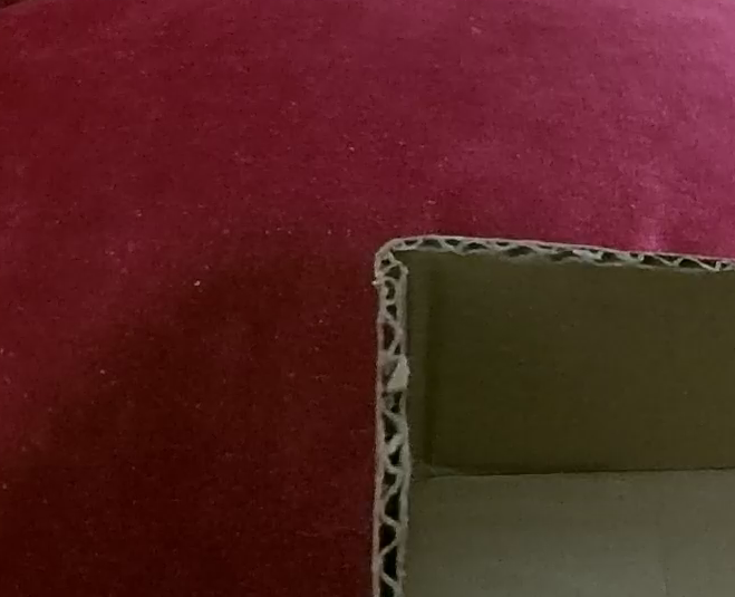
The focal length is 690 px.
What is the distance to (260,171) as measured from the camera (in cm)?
20.5

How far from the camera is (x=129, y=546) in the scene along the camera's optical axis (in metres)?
0.132

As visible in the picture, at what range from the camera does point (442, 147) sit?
20.9 centimetres

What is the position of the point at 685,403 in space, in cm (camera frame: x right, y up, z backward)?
(6.0, -1.8, -12.0)

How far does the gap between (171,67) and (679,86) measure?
0.629ft

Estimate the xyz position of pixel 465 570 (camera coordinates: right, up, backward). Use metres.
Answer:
(0.020, -0.053, -0.127)

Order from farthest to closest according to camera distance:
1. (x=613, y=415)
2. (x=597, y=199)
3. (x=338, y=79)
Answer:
(x=338, y=79) > (x=597, y=199) > (x=613, y=415)

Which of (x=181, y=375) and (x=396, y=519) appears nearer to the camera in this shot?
(x=396, y=519)

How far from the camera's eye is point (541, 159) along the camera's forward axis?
8.11 inches

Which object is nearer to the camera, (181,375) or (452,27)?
(181,375)

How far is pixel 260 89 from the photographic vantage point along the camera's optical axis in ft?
0.769

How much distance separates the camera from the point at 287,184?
201 mm

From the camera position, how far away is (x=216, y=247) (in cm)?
18.5

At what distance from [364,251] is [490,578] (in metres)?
0.091

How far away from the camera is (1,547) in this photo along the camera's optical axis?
13.2cm

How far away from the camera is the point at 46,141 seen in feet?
0.745

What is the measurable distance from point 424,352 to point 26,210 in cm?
15.6

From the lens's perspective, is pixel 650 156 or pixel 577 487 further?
pixel 650 156

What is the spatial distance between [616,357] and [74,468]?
0.386 feet

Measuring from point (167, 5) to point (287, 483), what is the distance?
0.245 m

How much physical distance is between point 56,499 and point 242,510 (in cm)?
4.5

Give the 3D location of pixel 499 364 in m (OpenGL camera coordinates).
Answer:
(0.022, -0.011, -0.113)

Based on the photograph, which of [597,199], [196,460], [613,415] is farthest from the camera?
[597,199]
